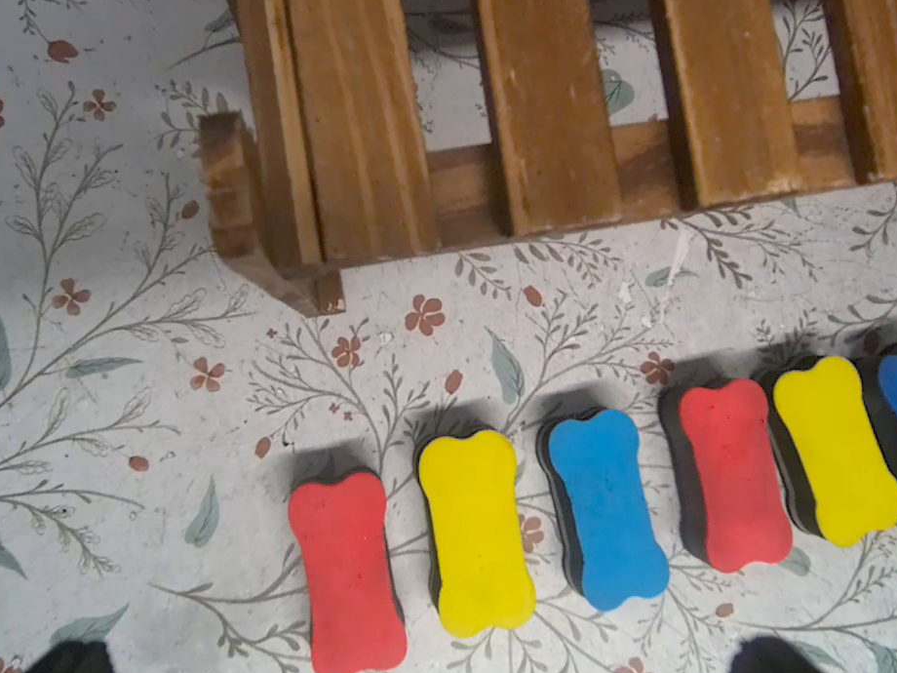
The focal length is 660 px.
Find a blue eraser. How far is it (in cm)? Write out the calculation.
Pixel: (590, 450)
Endpoints: (559, 520), (645, 501)
Span in the image = √((645 − 559)² + (520 − 501)²) = 88 px
True span ≈ 3.4 cm
Distance = focal length × true span / span in the image = 660 × 3.4 / 88 = 25.5 cm
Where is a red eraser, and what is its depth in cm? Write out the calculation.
Pixel: (336, 514)
Endpoints: (307, 583), (389, 570)
Span in the image = √((389 − 307)² + (583 − 570)²) = 83 px
True span ≈ 3.1 cm
Distance = focal length × true span / span in the image = 660 × 3.1 / 83 = 24.7 cm
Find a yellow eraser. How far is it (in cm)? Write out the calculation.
Pixel: (466, 469)
Endpoints: (433, 540), (519, 528)
Span in the image = √((519 − 433)² + (540 − 528)²) = 87 px
True span ≈ 3.3 cm
Distance = focal length × true span / span in the image = 660 × 3.3 / 87 = 25.0 cm
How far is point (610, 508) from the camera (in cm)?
25.8
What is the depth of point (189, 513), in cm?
26.2
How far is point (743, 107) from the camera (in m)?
0.135
